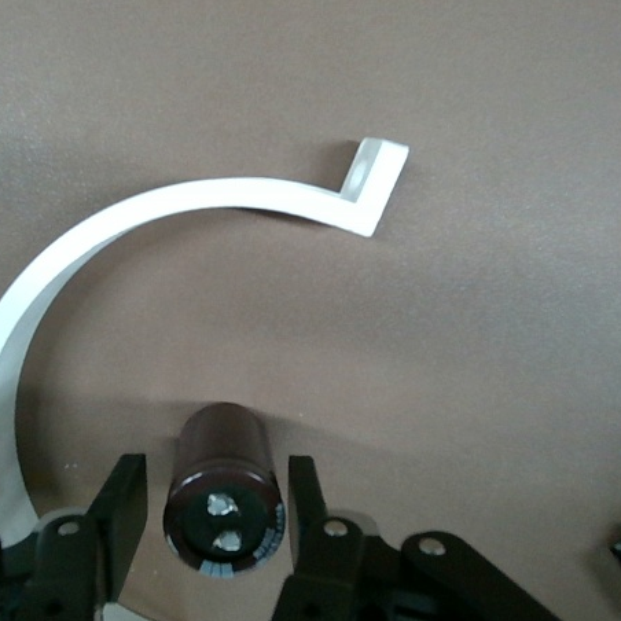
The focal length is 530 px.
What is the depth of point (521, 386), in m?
0.175
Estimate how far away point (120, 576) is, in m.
0.133
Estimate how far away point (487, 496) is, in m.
0.181
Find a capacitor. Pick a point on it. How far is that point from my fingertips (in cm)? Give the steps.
Where the fingertips would meet: pixel (215, 504), depth ~ 16.4 cm
Capacitor: pixel (224, 509), depth ~ 12.9 cm
Ahead = object depth - fingertip depth = 12.9 - 16.4 = -3.5 cm
Right of the fingertips ~ 0.4 cm
Down from the fingertips ~ -1.2 cm
Total distance = sqrt(ahead**2 + right**2 + down**2) = sqrt((-3.5)**2 + 0.4**2 + (-1.2)**2) = 3.7 cm
